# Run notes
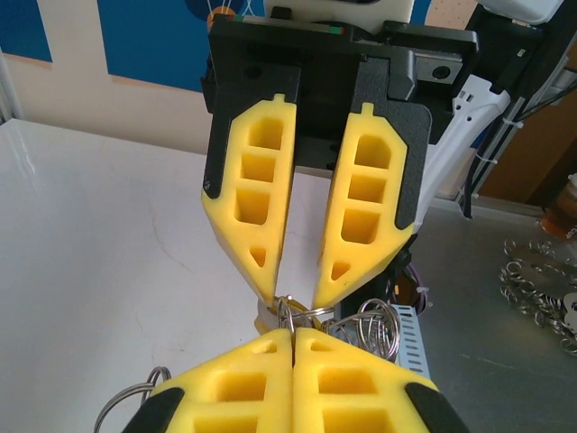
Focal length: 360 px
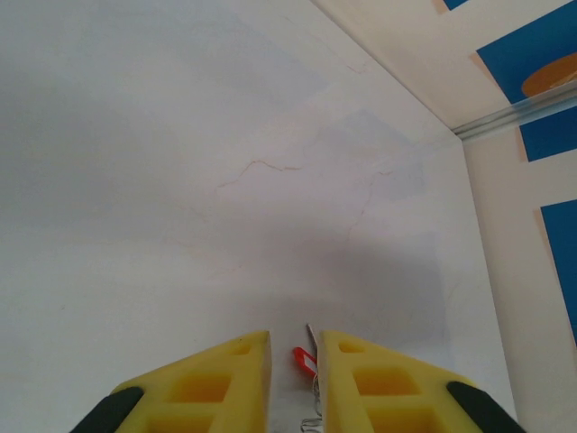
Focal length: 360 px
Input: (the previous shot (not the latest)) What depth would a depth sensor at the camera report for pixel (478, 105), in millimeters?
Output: 385
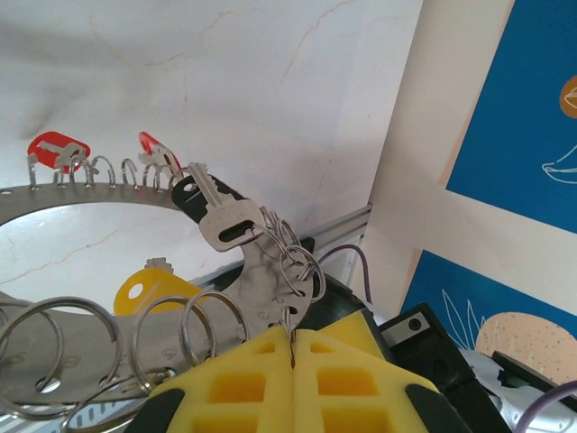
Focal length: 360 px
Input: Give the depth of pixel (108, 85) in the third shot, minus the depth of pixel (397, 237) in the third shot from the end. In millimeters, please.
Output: 138
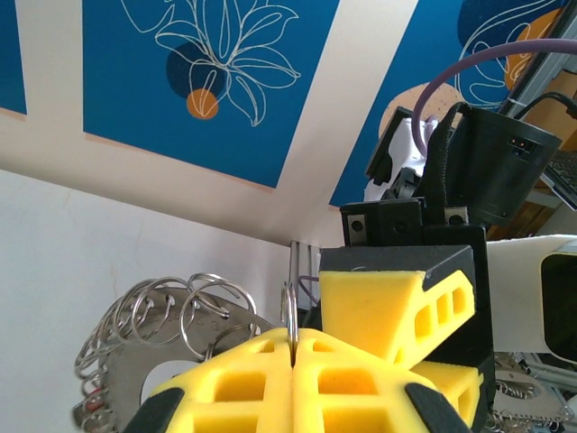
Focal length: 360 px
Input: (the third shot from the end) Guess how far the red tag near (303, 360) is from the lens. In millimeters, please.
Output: 319
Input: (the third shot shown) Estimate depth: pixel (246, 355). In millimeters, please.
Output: 76
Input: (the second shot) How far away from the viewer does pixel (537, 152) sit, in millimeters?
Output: 816
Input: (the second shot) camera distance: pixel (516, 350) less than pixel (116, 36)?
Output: No
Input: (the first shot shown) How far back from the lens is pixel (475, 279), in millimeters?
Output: 622
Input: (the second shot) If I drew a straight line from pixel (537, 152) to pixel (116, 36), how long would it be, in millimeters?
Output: 894
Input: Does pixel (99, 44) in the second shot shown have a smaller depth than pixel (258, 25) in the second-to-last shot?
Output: Yes
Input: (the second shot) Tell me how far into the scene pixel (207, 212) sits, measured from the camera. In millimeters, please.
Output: 293
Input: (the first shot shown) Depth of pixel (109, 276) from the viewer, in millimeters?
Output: 501
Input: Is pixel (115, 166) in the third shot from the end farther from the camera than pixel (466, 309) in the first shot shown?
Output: No
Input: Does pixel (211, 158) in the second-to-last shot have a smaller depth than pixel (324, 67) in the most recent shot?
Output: Yes
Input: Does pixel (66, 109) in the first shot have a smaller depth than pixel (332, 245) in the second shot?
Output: No
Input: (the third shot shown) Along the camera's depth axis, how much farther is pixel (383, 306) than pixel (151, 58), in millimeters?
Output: 506
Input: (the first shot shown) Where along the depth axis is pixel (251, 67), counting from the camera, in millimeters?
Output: 121
